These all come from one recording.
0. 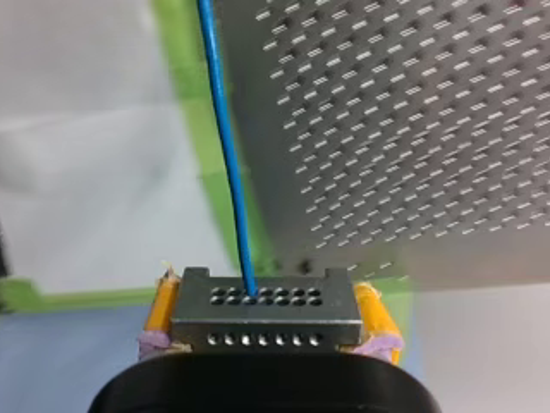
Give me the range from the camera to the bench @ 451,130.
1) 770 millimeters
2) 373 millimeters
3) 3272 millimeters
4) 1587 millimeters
2
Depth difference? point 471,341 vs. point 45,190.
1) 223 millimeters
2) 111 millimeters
1
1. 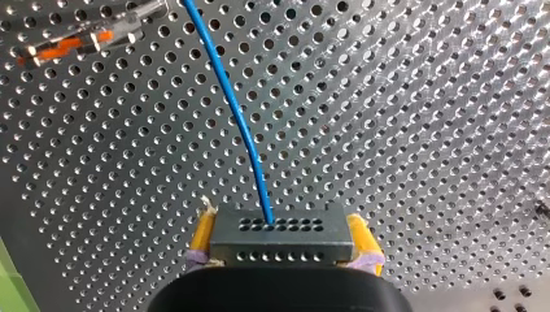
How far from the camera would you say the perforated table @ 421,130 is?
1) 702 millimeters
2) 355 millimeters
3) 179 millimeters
2
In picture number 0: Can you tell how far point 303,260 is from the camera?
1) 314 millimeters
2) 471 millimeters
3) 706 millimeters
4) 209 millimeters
2
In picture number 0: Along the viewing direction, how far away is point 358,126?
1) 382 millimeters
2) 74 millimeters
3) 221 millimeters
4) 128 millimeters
1
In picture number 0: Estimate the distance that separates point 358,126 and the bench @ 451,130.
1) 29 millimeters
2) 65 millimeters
2
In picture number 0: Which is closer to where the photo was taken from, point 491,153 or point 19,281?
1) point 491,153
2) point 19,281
1
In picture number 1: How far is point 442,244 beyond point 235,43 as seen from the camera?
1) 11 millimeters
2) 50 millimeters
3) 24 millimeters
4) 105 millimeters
4
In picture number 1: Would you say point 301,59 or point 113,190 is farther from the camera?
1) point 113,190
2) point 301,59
1
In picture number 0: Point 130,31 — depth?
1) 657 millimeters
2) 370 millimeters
2
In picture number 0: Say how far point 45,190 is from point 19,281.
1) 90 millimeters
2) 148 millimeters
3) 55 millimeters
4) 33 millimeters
2
